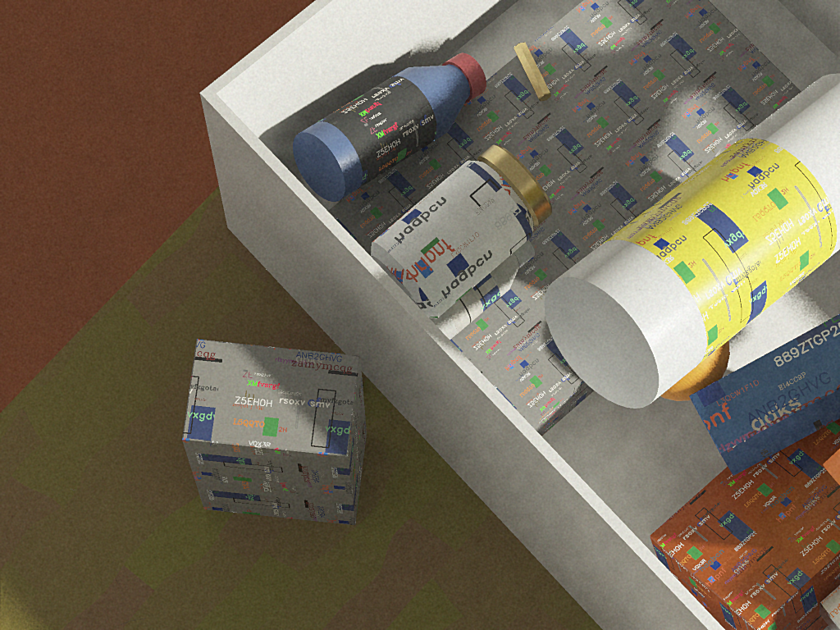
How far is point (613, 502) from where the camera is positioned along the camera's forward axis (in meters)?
1.695

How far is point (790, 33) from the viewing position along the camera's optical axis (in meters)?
1.806

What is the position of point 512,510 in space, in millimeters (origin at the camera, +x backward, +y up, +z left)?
(-1646, -123, -58)

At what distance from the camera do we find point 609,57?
1.737 m

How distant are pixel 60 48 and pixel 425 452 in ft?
3.959

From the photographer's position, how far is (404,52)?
5.680 feet

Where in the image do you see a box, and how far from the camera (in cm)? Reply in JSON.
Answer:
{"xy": [276, 431], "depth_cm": 154.9}

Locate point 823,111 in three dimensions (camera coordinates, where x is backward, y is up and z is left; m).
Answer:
(-1.536, 0.119, -0.237)

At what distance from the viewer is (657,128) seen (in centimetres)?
172.0

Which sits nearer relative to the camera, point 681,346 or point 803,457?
point 681,346

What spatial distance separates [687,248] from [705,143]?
10.40 inches

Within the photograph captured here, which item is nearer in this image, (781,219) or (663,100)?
(781,219)

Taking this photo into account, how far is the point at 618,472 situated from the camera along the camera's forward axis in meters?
1.702

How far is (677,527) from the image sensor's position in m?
1.624

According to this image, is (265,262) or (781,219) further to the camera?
(265,262)

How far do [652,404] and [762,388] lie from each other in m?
0.121

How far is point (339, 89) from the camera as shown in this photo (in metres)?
1.696

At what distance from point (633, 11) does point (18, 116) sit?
116.4 centimetres

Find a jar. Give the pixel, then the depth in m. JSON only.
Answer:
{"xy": [462, 230], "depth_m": 1.584}
